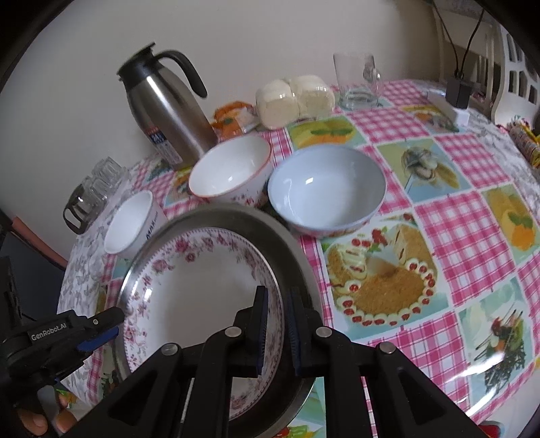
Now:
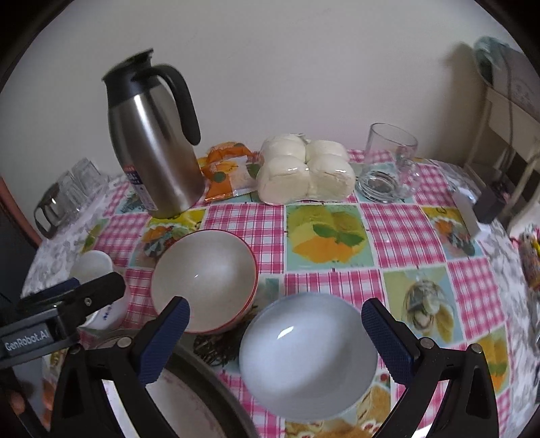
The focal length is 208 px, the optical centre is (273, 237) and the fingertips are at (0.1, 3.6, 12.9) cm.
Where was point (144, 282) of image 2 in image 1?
[180, 210]
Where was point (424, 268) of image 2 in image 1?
[411, 140]
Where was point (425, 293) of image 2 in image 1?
[419, 155]
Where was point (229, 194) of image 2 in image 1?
[239, 131]
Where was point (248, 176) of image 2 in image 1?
[251, 116]
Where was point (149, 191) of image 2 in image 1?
[172, 145]
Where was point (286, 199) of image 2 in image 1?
[285, 121]
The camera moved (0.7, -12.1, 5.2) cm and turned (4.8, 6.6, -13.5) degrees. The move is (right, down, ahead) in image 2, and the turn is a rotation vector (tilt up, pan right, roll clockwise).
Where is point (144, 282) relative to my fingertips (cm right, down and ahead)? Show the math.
Same point in image 1: (180, 210)
Lens distortion: too large to triangulate
Depth by eye ≈ 25.0 cm
Right of the camera ≈ -18.5 cm
Down from the camera ≈ 6.4 cm
Offset = (right, down, depth) − fingertips = (-18.5, 6.4, 25.0) − (0.1, 3.6, 12.9) = (-18.6, 2.8, 12.1) cm
Would closing now pinch that exact spot? no
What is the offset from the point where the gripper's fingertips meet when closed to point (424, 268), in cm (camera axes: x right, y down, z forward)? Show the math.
Same point in image 1: (411, 140)
Lens distortion: too large to triangulate
Depth by eye ≈ 22.9 cm
Right of the camera ≈ 20.7 cm
Down from the camera ≈ 4.2 cm
Offset = (right, down, depth) − fingertips = (20.7, 4.2, 22.9) − (0.1, 3.6, 12.9) = (20.6, 0.6, 10.0) cm
Would closing now pinch that exact spot? no
